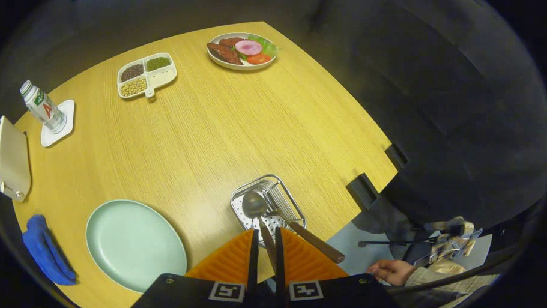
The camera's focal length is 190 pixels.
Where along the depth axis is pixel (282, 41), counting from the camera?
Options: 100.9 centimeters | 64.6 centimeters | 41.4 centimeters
64.6 centimeters
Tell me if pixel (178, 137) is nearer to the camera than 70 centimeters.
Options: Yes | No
Yes
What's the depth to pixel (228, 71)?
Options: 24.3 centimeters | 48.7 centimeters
48.7 centimeters
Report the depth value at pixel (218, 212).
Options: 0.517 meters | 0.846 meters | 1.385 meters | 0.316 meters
0.316 meters
